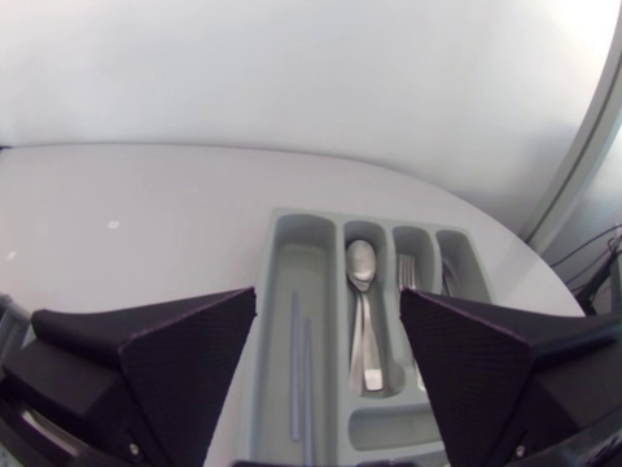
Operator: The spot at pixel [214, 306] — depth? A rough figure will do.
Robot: Somewhere near 3 in.
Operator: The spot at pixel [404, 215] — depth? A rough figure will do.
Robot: Somewhere near 19 in.
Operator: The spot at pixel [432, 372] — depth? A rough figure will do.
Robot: Somewhere near 3 in.
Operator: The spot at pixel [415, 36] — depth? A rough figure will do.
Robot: Somewhere near 17 in.
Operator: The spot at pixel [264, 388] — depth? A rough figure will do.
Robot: Somewhere near 10 in.
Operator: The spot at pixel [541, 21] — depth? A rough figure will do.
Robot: Somewhere near 14 in.
